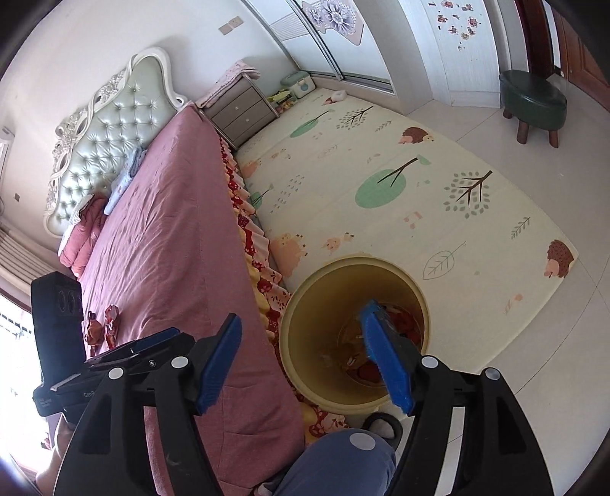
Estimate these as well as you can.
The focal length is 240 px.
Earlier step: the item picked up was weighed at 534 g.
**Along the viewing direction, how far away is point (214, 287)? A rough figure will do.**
42 cm.

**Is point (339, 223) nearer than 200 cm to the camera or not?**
Yes.

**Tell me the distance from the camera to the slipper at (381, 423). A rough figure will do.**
47 cm.

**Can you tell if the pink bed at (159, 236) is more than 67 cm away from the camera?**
No.

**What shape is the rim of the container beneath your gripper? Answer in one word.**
Round

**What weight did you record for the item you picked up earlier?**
534 g

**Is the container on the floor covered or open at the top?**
Open at the top

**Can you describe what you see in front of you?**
I see a bedroom with a pink-covered bed, a tan bin below my gripper, and a pale floor mat decorated with trees, leaves and hedgehogs.

